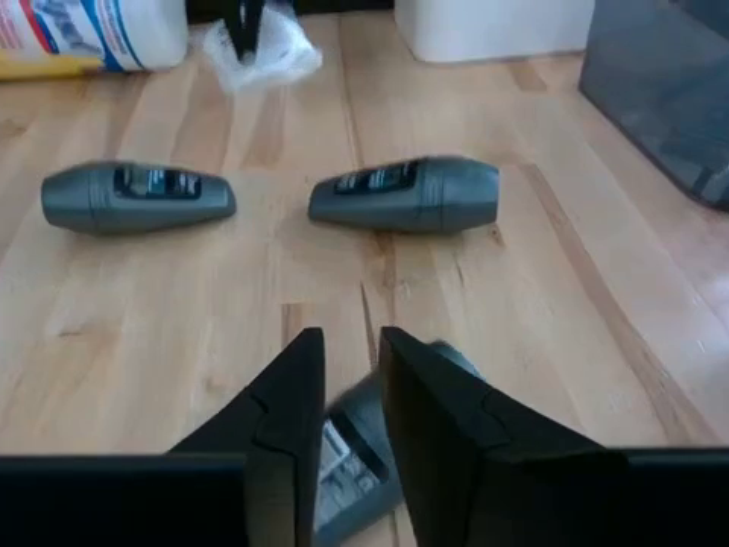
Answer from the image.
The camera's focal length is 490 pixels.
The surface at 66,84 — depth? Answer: Around 44.0 cm
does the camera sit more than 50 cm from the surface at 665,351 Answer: No
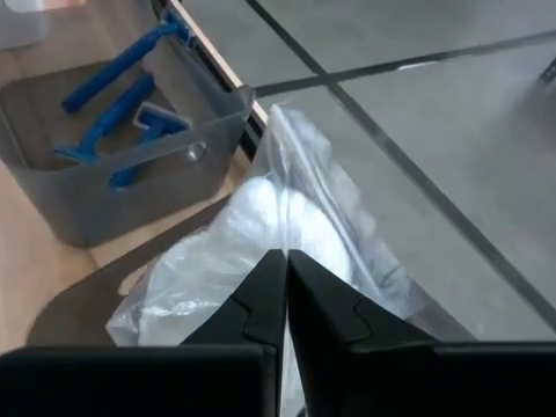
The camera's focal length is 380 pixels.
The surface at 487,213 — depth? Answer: Around 156.6 cm
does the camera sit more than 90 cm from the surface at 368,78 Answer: Yes
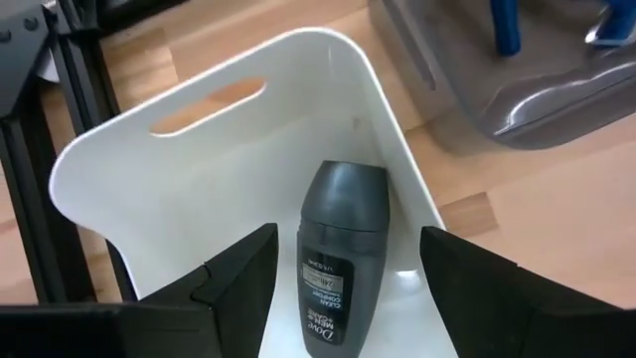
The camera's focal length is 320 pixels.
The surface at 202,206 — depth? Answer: Around 20.3 cm
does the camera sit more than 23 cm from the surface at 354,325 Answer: No
